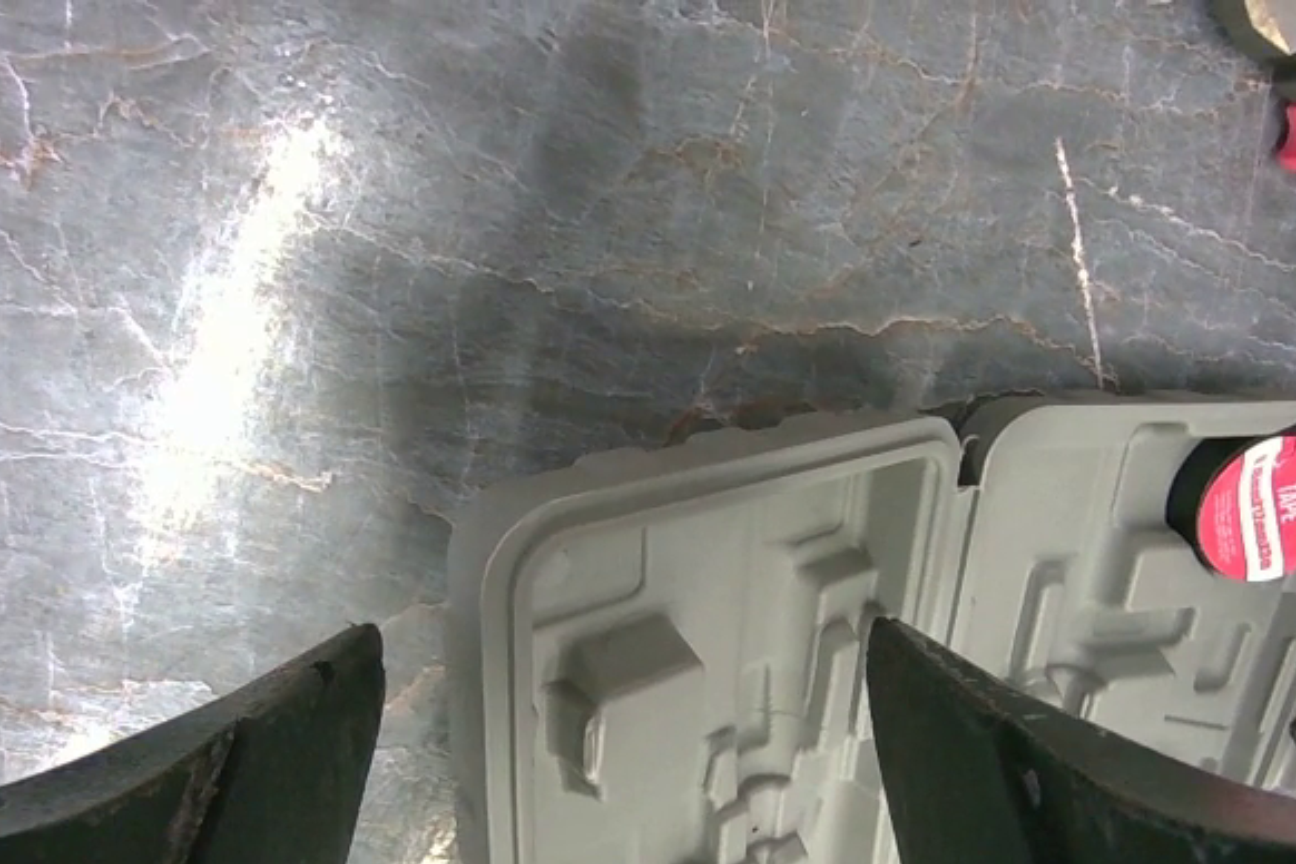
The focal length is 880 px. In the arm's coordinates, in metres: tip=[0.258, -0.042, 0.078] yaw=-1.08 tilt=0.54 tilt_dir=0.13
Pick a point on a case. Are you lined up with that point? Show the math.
Case: pixel (673, 568)
Going straight down, the gripper lands at: (604, 610)
Gap right in the picture: about 0.016 m
Gap up in the picture: about 0.004 m
Picture right, in the arm's axes = (cos(yaw), sin(yaw)) = (cos(-1.08), sin(-1.08)) = (0.471, -0.882)
Picture up, in the arm's axes = (-sin(yaw), cos(yaw)) = (0.882, 0.471)
Move = gap right * picture right + gap up * picture up = 0.016 * (0.471, -0.882) + 0.004 * (0.882, 0.471) = (0.011, -0.012) m
Goal = tip + move = (0.258, -0.042) + (0.011, -0.012) = (0.269, -0.054) m
Length of the move = sqrt(0.011^2 + (-0.012)^2) = 0.016 m
Lined up (within 0.02 m)? 0.016 < 0.02, so yes
